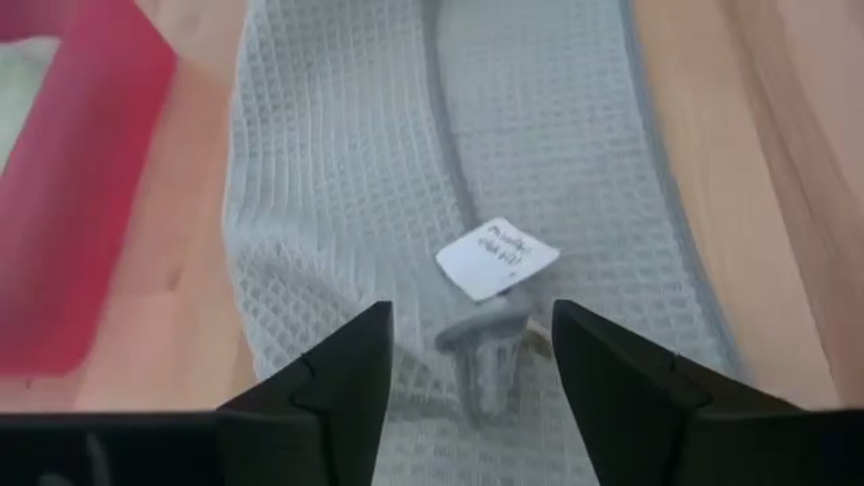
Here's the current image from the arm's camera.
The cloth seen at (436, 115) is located 145 mm from the end effector's fingertips.
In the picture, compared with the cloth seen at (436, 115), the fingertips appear lower.
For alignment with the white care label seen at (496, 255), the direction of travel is right.
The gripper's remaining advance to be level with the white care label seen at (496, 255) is 73 mm.
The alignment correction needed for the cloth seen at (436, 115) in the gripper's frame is 10 mm left and 42 mm up.
